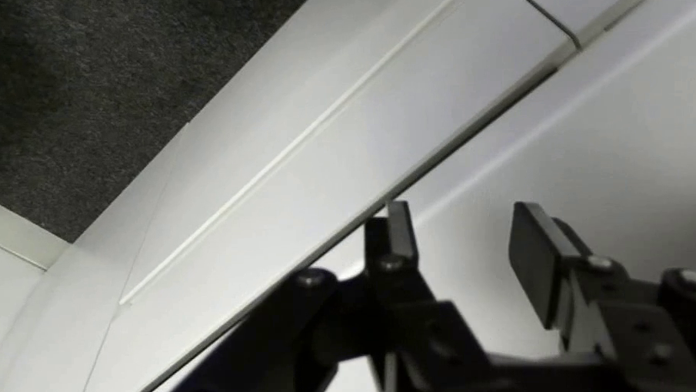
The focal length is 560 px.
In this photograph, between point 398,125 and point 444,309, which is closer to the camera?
point 444,309

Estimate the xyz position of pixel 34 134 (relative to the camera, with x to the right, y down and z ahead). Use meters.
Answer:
(-0.692, -0.137, 1.269)

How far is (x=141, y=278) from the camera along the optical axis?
766 mm

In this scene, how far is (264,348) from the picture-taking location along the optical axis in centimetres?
9.9

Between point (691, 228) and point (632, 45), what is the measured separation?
0.419ft

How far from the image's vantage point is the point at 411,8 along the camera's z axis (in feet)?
2.018

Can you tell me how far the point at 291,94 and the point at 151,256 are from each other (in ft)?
0.971

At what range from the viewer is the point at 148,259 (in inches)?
31.37

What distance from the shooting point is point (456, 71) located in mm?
456

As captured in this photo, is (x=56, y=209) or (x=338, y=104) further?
(x=56, y=209)

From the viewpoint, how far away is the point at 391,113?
0.498 meters

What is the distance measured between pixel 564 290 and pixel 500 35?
0.340 meters

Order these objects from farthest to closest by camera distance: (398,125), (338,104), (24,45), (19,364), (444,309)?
(24,45)
(19,364)
(338,104)
(398,125)
(444,309)

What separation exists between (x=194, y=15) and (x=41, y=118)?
432 millimetres

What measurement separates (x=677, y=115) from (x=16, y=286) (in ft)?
4.713

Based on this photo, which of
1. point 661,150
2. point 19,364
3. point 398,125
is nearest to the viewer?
point 661,150

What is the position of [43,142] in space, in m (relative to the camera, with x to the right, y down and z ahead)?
(-0.679, -0.120, 1.283)

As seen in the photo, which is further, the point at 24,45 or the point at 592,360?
the point at 24,45

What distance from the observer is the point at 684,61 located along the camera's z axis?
0.303m

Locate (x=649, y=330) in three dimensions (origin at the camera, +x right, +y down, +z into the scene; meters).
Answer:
(0.054, 0.024, 0.100)

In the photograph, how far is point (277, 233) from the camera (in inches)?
20.77

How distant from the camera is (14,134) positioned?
4.158 ft

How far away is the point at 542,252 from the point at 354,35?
60.3 centimetres
